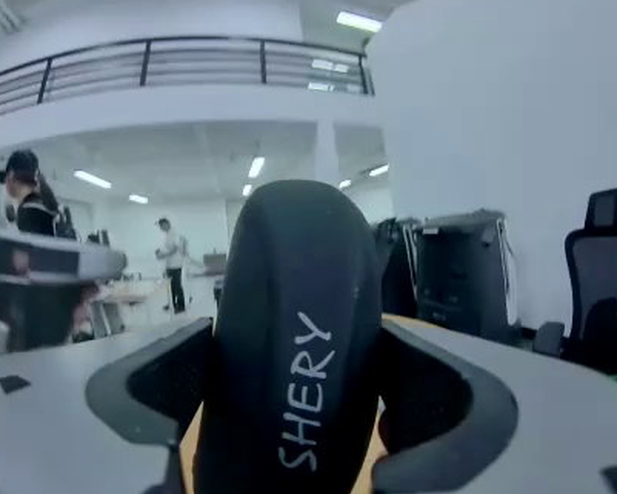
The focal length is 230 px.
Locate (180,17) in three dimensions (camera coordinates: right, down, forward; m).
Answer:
(-1.706, -2.951, 1.903)

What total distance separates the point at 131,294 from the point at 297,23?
14.084 ft

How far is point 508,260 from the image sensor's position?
1.293 m

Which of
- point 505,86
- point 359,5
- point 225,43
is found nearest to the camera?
point 505,86

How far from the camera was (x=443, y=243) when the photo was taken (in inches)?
54.27

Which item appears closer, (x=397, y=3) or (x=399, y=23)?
(x=399, y=23)

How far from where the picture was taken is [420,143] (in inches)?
83.60

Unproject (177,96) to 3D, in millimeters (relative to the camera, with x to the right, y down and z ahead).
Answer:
(-1366, -1516, 1877)

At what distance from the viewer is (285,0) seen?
2.345 m

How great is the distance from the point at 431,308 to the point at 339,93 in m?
2.543

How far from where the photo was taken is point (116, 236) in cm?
477.6

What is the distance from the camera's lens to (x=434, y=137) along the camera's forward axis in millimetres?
1949

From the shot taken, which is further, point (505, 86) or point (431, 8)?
point (431, 8)

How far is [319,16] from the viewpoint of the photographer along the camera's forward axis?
3.100 m

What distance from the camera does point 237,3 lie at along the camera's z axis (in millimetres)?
2120

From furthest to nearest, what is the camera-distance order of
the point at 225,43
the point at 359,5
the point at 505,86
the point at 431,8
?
1. the point at 359,5
2. the point at 225,43
3. the point at 431,8
4. the point at 505,86

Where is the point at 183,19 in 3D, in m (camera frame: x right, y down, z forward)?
(-1.658, -2.922, 1.920)

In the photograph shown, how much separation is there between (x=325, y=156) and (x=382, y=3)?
3.484 m

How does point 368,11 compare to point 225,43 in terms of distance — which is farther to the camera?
point 368,11

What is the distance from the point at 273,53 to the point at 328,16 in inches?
90.15

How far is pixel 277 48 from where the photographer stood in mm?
2322

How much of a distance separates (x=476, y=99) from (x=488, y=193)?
31.29 inches

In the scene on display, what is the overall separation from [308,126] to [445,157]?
1.542 m
